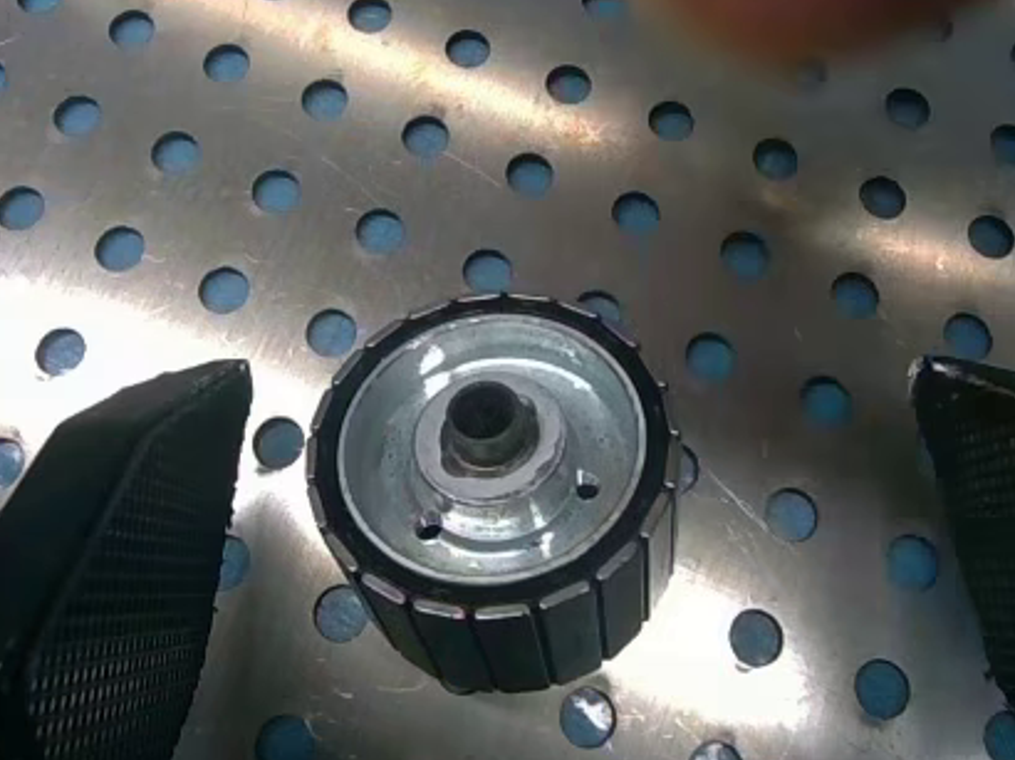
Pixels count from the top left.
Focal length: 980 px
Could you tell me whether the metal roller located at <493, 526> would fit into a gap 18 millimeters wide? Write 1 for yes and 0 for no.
0
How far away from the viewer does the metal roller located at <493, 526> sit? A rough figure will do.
~0.09 meters
